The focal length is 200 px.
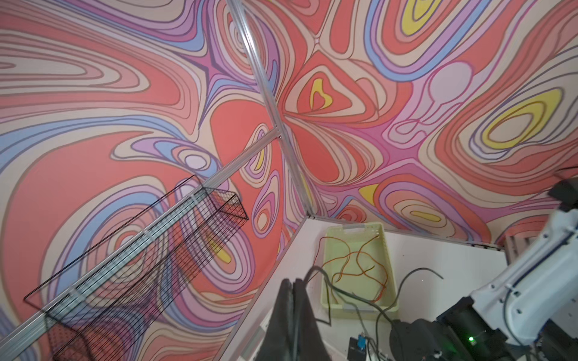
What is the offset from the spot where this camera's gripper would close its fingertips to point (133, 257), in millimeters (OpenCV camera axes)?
(-366, 124, 374)

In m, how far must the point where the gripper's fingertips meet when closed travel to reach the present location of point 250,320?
0.76

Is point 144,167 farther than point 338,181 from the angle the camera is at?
No

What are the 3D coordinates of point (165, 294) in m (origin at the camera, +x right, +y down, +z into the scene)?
(-0.352, 0.310, 0.566)

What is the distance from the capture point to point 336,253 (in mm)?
799

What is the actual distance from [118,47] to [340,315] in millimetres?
886

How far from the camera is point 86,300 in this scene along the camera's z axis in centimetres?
44.2

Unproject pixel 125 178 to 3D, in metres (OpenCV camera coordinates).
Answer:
(-0.407, 0.004, 0.496)

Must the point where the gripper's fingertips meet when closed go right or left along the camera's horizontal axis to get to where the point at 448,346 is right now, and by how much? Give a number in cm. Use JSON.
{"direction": "right", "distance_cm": 22.9}

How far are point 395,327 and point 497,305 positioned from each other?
0.14 m

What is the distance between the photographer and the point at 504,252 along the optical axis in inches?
24.02

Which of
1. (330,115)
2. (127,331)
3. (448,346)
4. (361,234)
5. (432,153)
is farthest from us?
(361,234)

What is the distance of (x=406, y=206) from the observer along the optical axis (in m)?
0.77

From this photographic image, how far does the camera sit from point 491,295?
30.1cm

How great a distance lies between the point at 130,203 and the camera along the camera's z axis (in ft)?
1.65

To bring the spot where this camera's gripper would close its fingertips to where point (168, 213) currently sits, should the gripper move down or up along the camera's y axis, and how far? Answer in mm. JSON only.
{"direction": "down", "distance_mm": 37}

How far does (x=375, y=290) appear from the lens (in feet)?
2.10

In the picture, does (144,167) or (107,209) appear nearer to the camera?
(107,209)

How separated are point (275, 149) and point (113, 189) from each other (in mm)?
563

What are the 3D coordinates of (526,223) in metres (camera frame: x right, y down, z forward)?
(0.691, 0.128, 0.591)

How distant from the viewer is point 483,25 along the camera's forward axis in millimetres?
427

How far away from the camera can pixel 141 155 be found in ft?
1.71

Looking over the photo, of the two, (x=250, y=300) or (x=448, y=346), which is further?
(x=250, y=300)

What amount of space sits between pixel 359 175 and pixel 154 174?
69.1 cm

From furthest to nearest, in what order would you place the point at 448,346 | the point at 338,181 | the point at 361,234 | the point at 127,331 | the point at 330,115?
1. the point at 338,181
2. the point at 361,234
3. the point at 330,115
4. the point at 127,331
5. the point at 448,346

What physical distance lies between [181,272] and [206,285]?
102 millimetres

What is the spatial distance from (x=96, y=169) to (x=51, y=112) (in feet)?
0.41
